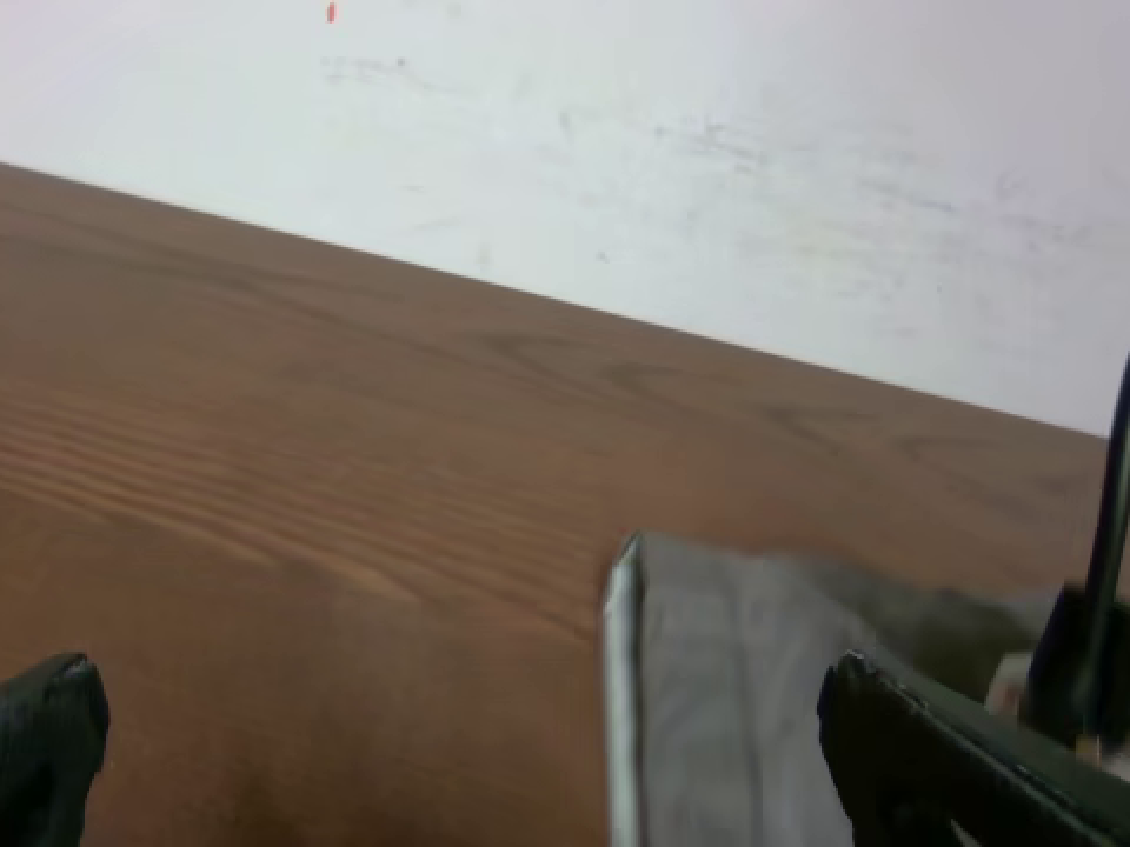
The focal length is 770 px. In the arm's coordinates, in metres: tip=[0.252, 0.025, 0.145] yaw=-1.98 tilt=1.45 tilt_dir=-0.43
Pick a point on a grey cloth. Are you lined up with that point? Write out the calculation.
Grey cloth: at (730, 624)
Spot straight below the gripper: below the image
Gap right in the image ≈ 0.156 m
Gap up in the image ≈ 0.178 m
Image right, in the arm's axes = (cos(yaw), sin(yaw)) = (cos(-1.98), sin(-1.98)) = (-0.398, -0.917)
Image up, in the arm's axes = (-sin(yaw), cos(yaw)) = (0.917, -0.398)
Move = gap right * image right + gap up * image up = 0.156 * (-0.398, -0.917) + 0.178 * (0.917, -0.398) = (0.101, -0.214) m
New position = tip + move = (0.252, 0.025) + (0.101, -0.214) = (0.353, -0.189) m
Length of the move = sqrt(0.101^2 + (-0.214)^2) = 0.237 m
Lined up (within 0.02 m)? 0.237 >= 0.02, so no
